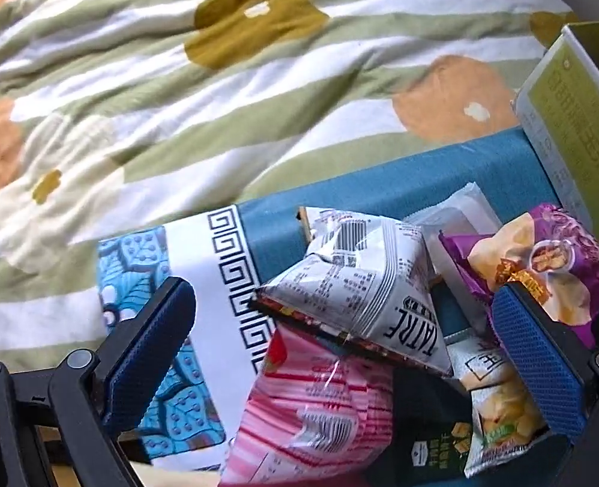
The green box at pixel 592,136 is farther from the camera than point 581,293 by 6.3 cm.
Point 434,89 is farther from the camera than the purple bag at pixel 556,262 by 37.5 cm.
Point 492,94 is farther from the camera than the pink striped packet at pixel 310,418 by 37.6 cm.
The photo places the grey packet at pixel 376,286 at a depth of 18.8 cm.
